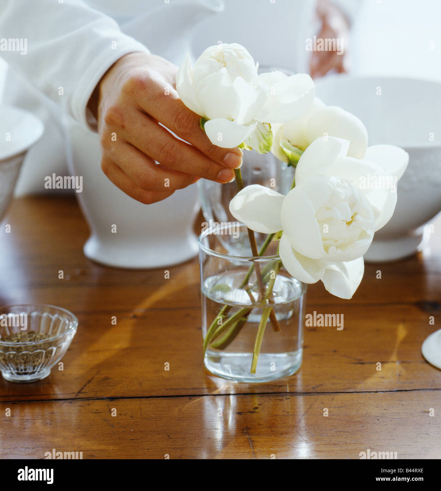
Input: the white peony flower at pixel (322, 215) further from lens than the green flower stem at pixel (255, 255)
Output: no
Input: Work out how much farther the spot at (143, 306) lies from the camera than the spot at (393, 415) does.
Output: roughly 18.7 cm
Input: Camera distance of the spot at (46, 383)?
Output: roughly 67.9 cm
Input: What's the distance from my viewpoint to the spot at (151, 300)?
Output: roughly 83.1 cm
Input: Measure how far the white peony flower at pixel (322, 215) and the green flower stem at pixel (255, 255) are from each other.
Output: roughly 11.1 cm
